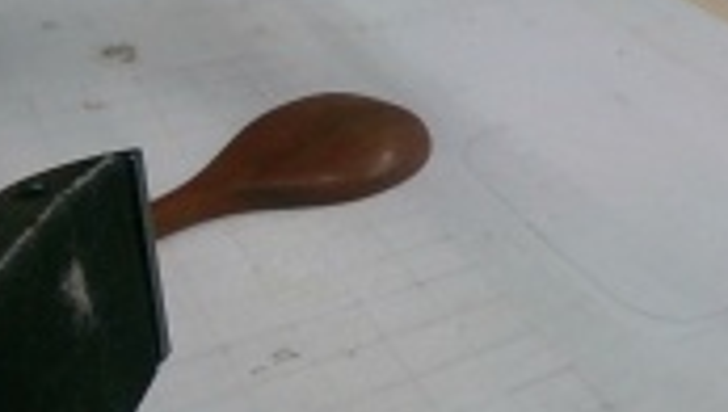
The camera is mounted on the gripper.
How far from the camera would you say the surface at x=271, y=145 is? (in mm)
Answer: 380
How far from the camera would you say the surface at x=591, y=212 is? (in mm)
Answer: 363
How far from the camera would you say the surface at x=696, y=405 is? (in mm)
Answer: 279
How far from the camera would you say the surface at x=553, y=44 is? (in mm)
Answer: 498
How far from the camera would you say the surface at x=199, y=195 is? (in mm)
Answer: 354
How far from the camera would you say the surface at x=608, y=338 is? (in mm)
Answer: 304
